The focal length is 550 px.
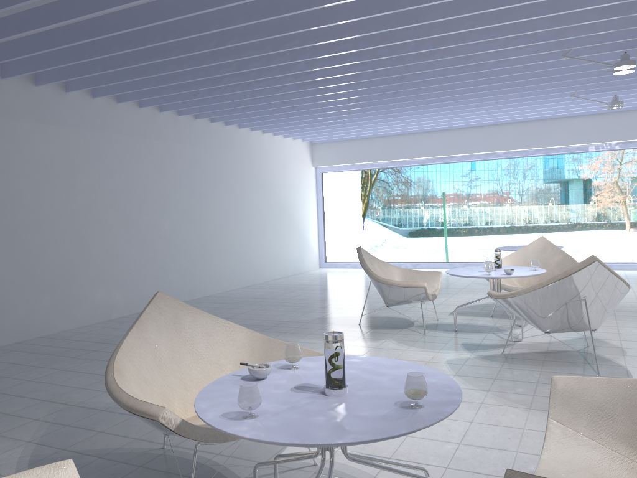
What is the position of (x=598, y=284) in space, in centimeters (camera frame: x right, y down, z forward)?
(178, 29, 352)

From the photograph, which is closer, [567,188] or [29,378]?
[29,378]

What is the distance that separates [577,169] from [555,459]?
9.77 meters

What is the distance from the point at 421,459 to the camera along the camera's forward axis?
2.41m

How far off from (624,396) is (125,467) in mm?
2031

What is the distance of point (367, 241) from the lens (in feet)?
40.3

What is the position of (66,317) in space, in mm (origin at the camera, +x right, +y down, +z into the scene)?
(-2600, 807, 5699)

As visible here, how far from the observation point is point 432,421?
1444mm

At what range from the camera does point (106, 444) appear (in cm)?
271

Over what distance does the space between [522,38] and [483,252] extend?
273 inches

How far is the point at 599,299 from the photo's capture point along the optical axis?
11.8 feet

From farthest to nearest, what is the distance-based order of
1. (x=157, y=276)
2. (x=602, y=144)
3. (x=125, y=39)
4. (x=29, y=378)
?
(x=602, y=144) > (x=157, y=276) > (x=125, y=39) > (x=29, y=378)

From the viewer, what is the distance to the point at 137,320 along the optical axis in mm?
2418

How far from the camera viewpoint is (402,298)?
15.9 feet

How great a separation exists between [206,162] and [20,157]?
2870mm

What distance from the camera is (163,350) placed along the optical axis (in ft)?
7.99

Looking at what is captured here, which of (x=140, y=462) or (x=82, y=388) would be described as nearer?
(x=140, y=462)

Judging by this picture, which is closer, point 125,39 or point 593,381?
point 593,381

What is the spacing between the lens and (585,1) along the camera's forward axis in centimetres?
389

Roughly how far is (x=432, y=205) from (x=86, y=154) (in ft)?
24.5

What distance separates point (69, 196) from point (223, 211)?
8.76ft

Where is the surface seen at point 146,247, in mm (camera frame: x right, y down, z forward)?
(-2100, 103, 6735)

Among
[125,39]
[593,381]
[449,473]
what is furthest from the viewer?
[125,39]
